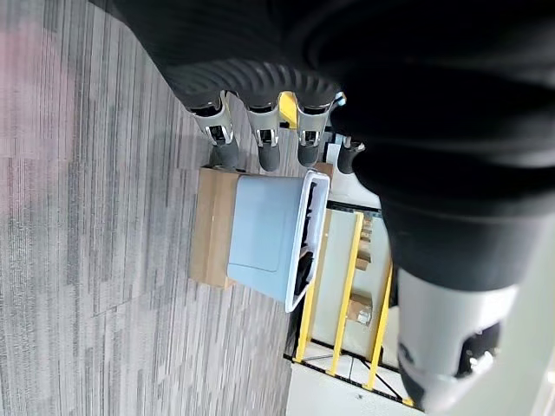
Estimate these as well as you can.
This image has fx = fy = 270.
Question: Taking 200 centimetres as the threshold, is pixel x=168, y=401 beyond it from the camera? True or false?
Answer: False

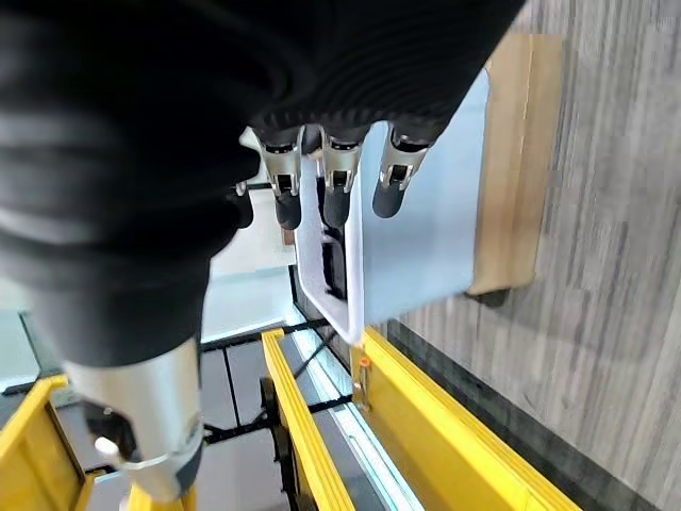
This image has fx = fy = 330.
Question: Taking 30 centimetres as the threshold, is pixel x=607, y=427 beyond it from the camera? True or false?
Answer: True

